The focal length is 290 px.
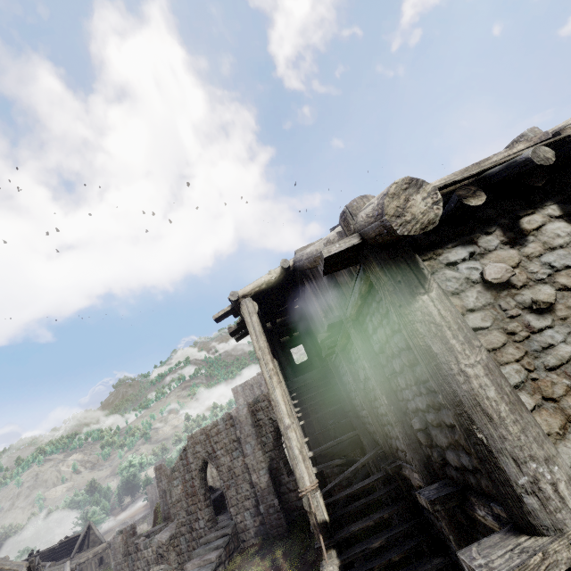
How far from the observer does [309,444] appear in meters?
10.8

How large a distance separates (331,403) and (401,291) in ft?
31.8

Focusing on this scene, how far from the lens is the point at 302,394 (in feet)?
38.2

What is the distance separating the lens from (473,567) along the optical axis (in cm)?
207

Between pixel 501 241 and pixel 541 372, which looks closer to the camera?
pixel 541 372

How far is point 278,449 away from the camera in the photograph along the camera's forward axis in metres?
17.7

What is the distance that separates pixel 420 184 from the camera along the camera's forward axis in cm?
264

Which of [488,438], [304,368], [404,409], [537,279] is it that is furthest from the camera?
[304,368]

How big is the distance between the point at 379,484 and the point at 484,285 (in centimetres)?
980

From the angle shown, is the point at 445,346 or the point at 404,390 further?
the point at 404,390

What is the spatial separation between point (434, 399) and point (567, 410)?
1.18 m

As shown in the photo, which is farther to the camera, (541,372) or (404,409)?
(404,409)

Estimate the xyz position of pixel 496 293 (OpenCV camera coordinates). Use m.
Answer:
(2.20, 0.09, 2.97)

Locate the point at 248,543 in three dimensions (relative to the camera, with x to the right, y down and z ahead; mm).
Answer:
(-2229, 15549, 17188)

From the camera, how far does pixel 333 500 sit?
22.0ft

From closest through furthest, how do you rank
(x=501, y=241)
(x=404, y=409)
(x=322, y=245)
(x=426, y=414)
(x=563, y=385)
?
(x=563, y=385), (x=501, y=241), (x=426, y=414), (x=404, y=409), (x=322, y=245)

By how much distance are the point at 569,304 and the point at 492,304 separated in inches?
28.7

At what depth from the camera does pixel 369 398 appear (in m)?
6.73

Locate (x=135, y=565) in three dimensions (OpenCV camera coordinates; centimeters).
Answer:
(-1088, 2024, 2066)

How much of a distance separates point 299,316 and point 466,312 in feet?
33.3

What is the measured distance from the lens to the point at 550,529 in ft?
6.56

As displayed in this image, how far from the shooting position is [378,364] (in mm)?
4906

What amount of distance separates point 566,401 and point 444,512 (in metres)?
2.68
